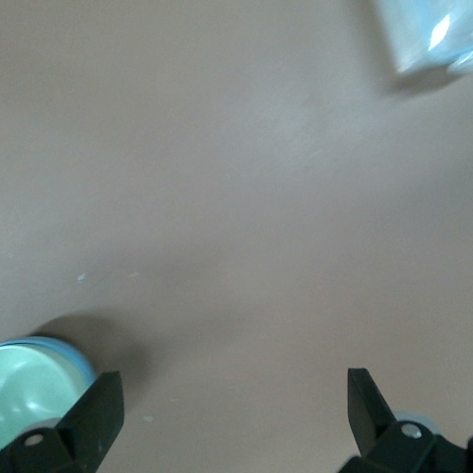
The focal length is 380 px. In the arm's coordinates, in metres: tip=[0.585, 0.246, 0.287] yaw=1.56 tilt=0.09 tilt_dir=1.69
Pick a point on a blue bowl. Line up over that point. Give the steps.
Blue bowl: pixel (68, 351)
Spot straight below the gripper: (228, 264)
Error right in the picture ≈ -0.174 m
Error up in the picture ≈ -0.084 m
Picture right, in the arm's axes = (cos(yaw), sin(yaw)) = (cos(1.56), sin(1.56)) = (0.011, 1.000)
Picture up, in the arm's axes = (-sin(yaw), cos(yaw)) = (-1.000, 0.011)
Move = error right × picture right + error up × picture up = -0.174 × (0.011, 1.000) + (-0.084) × (-1.000, 0.011) = (0.082, -0.175) m
New position = tip + move = (0.585, 0.246) + (0.082, -0.175) = (0.667, 0.071) m
Length of the move = √(0.082² + (-0.175)²) = 0.193 m
Lined up before moving (within 0.02 m)? 0.193 ≥ 0.02, so no
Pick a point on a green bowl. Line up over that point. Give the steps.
Green bowl: pixel (9, 393)
Spot straight below the gripper: (228, 264)
Error right in the picture ≈ -0.234 m
Error up in the picture ≈ -0.124 m
Picture right, in the arm's axes = (cos(yaw), sin(yaw)) = (cos(1.56), sin(1.56)) = (0.011, 1.000)
Picture up, in the arm's axes = (-sin(yaw), cos(yaw)) = (-1.000, 0.011)
Move = error right × picture right + error up × picture up = -0.234 × (0.011, 1.000) + (-0.124) × (-1.000, 0.011) = (0.121, -0.235) m
New position = tip + move = (0.585, 0.246) + (0.121, -0.235) = (0.706, 0.011) m
Length of the move = √(0.121² + (-0.235)²) = 0.264 m
Lined up before moving (within 0.02 m)? 0.264 ≥ 0.02, so no
